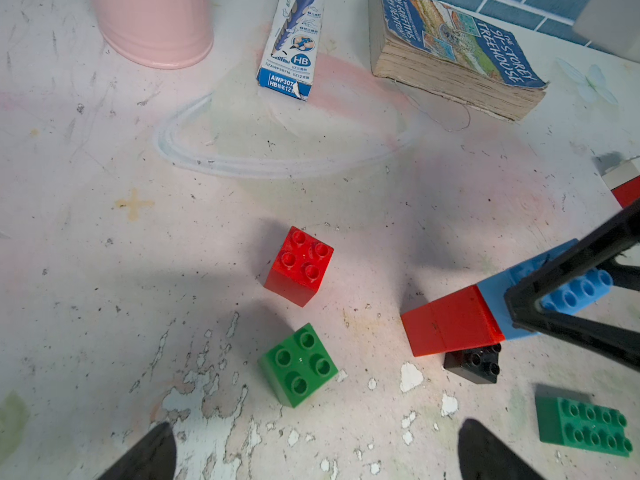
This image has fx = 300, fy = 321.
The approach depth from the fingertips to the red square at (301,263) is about 10 centimetres.
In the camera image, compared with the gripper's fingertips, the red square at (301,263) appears higher.
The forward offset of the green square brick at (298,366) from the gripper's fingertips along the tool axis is 6 centimetres.
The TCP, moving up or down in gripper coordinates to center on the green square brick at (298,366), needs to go 4 centimetres down.
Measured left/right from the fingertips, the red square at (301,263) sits 1 centimetre left.
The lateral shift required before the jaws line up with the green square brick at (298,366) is 1 centimetre left.
